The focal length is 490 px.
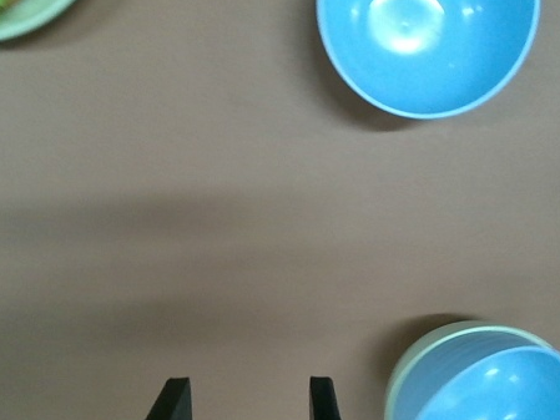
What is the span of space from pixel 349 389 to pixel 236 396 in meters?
0.09

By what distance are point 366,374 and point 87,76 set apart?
1.003 feet

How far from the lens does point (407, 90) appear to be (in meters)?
0.33

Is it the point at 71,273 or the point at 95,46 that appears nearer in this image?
the point at 95,46

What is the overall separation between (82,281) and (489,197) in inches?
12.31

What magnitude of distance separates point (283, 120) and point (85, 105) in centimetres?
14.1

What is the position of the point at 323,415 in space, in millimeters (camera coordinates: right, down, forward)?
(12, 56, 131)

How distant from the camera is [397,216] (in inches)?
14.28

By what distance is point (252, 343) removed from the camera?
37.3 cm

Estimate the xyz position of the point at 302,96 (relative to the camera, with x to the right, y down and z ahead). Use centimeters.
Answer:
(1.6, -8.1, 34.9)

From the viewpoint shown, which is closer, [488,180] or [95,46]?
[95,46]

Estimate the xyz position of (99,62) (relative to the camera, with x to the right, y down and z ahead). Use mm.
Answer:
(-127, -103, 340)

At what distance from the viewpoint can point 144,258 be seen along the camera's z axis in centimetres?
36.1

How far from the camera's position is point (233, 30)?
13.41 inches

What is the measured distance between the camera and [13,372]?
37.1 cm

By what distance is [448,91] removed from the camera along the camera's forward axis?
1.075 ft

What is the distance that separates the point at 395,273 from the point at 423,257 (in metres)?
0.02

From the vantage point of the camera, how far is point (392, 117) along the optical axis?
353 mm

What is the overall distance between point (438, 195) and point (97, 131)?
0.832ft

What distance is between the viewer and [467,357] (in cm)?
29.0
